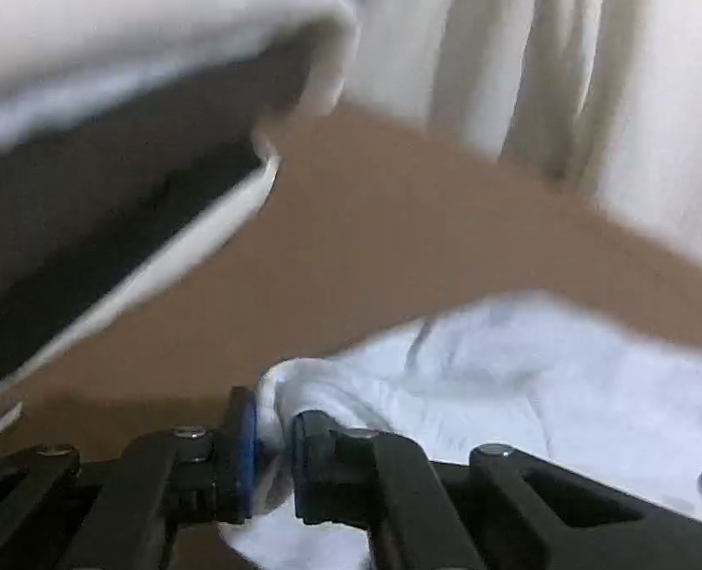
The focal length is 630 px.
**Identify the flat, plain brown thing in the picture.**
A brown surface, likely a tabletop.

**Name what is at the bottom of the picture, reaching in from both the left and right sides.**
It is a black robotic gripper with two jaws.

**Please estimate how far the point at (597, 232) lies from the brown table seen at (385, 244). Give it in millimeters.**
Roughly 261mm.

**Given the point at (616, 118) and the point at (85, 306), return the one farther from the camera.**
The point at (616, 118).

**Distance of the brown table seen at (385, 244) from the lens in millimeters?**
Roughly 452mm.

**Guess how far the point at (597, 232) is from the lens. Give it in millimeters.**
Roughly 590mm.

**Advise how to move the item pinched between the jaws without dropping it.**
Keep the jaws closed and lift slowly.

